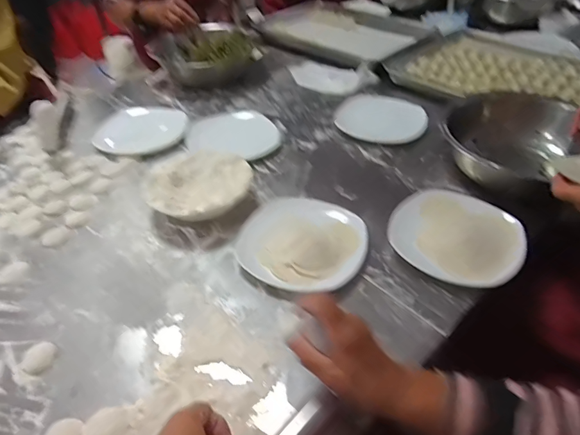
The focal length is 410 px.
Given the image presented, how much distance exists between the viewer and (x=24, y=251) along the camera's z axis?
623 millimetres

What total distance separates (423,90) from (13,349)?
92.5 cm

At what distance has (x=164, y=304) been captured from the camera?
1.783ft

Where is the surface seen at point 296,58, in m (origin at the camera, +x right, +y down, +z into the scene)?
(0.019, -0.457, 1.176)

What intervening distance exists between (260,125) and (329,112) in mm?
187

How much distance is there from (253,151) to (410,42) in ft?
2.571

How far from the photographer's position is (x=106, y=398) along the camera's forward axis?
451mm

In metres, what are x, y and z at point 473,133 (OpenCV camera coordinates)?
(0.359, -0.165, 0.797)

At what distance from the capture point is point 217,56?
1.008m

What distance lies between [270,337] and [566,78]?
98.9 centimetres

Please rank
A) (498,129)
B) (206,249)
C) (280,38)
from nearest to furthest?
(206,249), (498,129), (280,38)

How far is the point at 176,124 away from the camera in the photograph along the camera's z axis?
91.8 cm

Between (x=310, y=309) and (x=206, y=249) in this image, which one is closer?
(x=310, y=309)

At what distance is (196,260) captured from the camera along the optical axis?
604 millimetres

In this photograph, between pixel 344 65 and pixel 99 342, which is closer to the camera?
pixel 99 342

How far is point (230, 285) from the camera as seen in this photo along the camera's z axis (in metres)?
0.565

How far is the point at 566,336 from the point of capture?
587mm

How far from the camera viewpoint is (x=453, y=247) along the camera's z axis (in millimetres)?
580

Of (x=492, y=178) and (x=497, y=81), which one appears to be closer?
(x=492, y=178)

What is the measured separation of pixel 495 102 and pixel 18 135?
0.987 m

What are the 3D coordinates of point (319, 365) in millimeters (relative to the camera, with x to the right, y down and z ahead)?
(28, 142, 393)

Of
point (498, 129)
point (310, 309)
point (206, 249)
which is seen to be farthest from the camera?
point (498, 129)

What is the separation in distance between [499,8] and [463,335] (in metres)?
1.166
